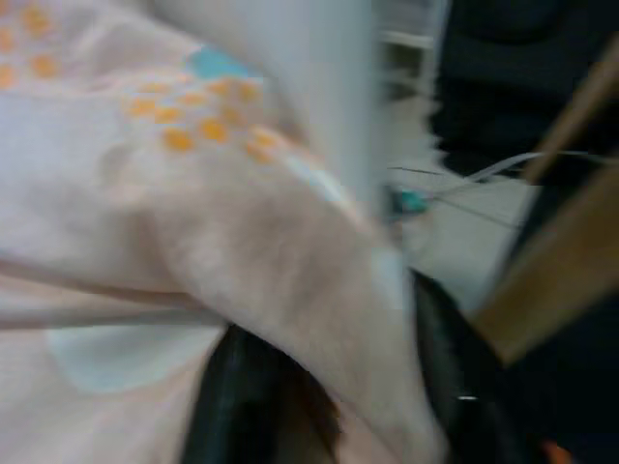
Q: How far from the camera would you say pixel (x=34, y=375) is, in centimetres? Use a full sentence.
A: Seen from the camera, pixel (x=34, y=375) lies at a depth of 8.6 centimetres.
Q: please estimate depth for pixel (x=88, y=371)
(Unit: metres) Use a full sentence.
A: The distance from the camera to pixel (x=88, y=371) is 0.088 metres.
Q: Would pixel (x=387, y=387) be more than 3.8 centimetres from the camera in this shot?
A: yes
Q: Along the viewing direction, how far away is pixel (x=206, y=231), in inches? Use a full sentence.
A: Pixel (x=206, y=231) lies at roughly 2.6 inches from the camera.
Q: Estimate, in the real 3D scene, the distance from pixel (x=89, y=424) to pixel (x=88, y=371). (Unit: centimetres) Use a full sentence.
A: Measured in 3D, the distance from pixel (x=89, y=424) to pixel (x=88, y=371) is 1.1 centimetres.
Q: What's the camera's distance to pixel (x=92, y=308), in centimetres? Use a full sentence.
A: In this image, the depth of pixel (x=92, y=308) is roughly 8.8 centimetres.
